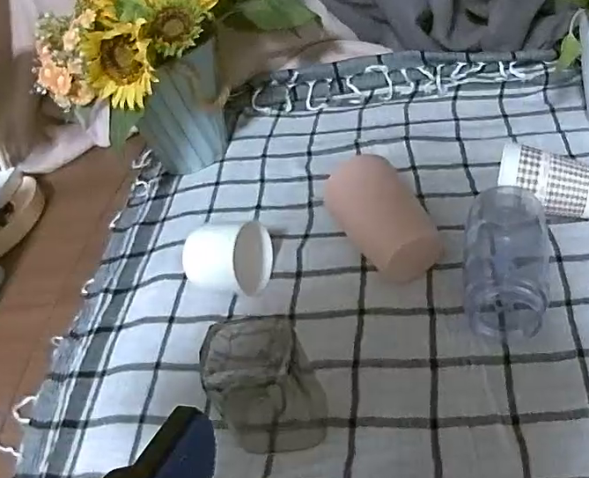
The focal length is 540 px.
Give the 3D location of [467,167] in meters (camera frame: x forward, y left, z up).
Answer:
(0.571, -0.188, 0.080)

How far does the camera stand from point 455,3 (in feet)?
2.156

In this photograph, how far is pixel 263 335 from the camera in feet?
1.139

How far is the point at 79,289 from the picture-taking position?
59.6 centimetres

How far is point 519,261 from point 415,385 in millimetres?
122

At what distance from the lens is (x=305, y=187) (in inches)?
24.32

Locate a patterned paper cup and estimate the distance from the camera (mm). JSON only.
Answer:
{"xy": [549, 180], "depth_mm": 447}

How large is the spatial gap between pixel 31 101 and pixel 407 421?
81.3 centimetres

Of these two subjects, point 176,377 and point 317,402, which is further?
point 176,377

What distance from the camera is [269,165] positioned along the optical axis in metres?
0.672

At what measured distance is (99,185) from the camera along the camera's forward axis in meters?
0.773

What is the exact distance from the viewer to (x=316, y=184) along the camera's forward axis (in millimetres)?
615

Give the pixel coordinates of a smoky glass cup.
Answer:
(263, 383)

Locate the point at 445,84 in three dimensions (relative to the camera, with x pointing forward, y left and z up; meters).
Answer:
(0.704, -0.200, 0.214)

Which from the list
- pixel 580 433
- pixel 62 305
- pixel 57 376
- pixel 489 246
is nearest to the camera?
pixel 580 433

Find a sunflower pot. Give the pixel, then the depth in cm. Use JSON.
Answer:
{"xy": [187, 117], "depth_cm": 65.5}

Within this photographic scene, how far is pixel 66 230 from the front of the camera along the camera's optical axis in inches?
27.65

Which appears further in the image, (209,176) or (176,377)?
(209,176)

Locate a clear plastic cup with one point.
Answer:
(505, 267)

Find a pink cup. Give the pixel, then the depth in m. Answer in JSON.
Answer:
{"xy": [385, 218], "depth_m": 0.453}

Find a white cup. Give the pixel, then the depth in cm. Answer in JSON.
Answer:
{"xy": [228, 258], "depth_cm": 46.5}

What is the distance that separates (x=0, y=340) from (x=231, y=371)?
394 millimetres

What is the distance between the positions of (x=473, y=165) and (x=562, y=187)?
139 millimetres
